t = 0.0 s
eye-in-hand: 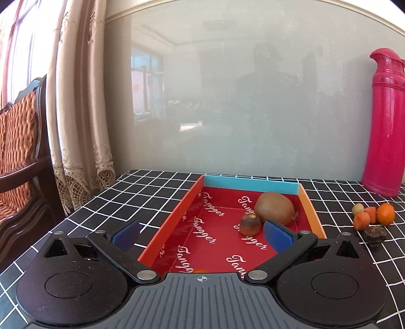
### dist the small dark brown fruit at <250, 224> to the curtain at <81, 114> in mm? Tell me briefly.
Roughly 560 millimeters.

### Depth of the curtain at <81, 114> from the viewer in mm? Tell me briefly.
Around 479 millimeters.

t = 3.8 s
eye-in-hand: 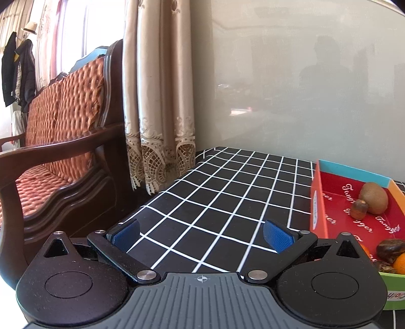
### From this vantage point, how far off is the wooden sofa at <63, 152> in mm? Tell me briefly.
Its depth is about 396 millimeters.

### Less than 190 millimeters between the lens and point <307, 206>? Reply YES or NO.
NO

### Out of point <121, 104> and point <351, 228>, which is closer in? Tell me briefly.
Should be point <351, 228>.

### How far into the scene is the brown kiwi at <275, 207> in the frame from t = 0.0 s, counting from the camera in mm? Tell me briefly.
That's 256 millimeters.

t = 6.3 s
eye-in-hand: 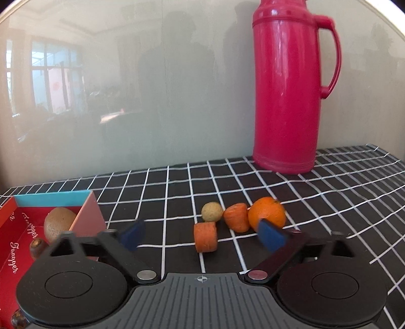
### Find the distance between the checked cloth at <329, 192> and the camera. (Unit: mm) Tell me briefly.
258 millimeters, roughly.

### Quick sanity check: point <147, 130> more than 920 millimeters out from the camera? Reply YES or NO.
NO

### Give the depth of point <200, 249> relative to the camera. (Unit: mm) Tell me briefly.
Somewhere near 176 millimeters.

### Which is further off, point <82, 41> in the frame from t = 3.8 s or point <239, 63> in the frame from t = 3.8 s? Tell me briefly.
Point <82, 41> in the frame from t = 3.8 s is further.

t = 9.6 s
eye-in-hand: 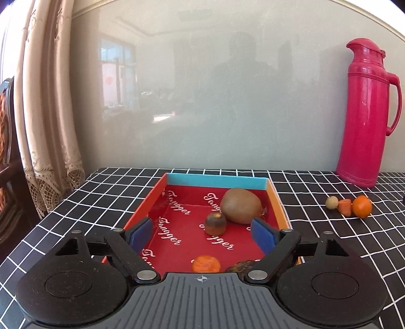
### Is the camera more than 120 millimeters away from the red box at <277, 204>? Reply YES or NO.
YES

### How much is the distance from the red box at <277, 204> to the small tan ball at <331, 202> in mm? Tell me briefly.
The distance is about 151 millimeters.

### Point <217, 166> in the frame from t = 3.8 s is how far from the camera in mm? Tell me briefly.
Approximately 409 millimeters.

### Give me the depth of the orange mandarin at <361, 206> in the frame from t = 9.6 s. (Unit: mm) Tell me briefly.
The depth is 244 millimeters.

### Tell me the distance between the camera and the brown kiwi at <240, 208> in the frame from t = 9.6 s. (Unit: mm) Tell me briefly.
Somewhere near 257 millimeters.

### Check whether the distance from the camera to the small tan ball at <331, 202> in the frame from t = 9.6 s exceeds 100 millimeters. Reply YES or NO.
YES

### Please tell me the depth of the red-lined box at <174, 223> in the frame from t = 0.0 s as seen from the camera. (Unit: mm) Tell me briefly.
Somewhere near 218 millimeters.

